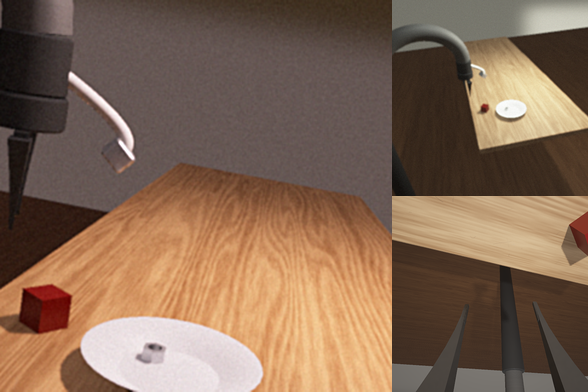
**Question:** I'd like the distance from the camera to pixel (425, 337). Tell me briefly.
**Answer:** Pixel (425, 337) sits about 7.8 feet away.

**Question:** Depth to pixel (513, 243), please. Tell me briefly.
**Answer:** About 0.5 feet.

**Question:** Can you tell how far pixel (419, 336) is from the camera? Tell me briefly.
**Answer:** About 7.7 feet from the camera.

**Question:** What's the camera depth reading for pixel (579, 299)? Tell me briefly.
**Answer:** Looks like 4.9 feet.

